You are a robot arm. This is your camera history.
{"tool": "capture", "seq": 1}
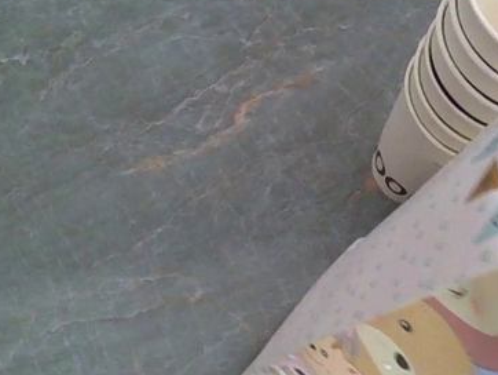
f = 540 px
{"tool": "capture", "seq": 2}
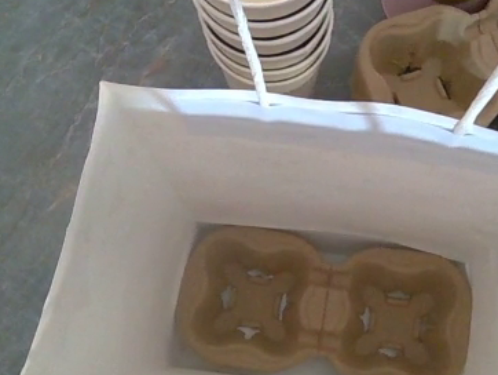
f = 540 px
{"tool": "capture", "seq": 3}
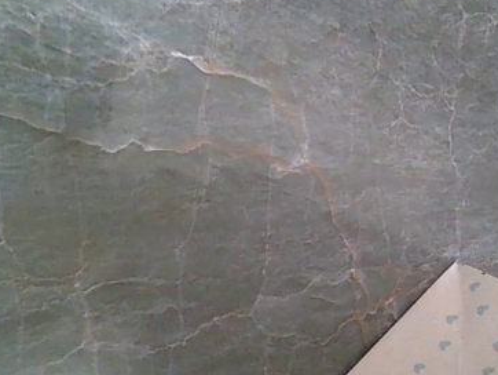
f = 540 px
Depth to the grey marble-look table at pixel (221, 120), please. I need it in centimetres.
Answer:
13.3 cm
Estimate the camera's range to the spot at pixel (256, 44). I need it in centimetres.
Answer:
13.3 cm
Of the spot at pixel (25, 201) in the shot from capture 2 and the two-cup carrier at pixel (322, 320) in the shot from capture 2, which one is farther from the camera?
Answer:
the spot at pixel (25, 201) in the shot from capture 2
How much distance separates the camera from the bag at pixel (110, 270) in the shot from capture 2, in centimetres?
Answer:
23.3 cm
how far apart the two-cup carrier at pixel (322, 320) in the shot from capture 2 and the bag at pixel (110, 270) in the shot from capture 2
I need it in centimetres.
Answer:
21.0 cm
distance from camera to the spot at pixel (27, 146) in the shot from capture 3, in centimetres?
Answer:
12.1 cm
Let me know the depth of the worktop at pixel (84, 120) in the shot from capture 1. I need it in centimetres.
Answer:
41.5 cm
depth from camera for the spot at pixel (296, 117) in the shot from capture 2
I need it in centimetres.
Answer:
21.4 cm
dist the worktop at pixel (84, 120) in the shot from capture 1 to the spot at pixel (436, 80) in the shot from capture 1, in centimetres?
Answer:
25.4 cm
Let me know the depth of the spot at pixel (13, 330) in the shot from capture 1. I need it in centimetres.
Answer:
35.6 cm
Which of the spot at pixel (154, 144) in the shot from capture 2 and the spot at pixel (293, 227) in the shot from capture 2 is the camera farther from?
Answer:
the spot at pixel (293, 227) in the shot from capture 2
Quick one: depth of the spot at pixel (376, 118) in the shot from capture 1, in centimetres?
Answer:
43.9 cm
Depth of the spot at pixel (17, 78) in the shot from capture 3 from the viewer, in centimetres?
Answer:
11.8 cm
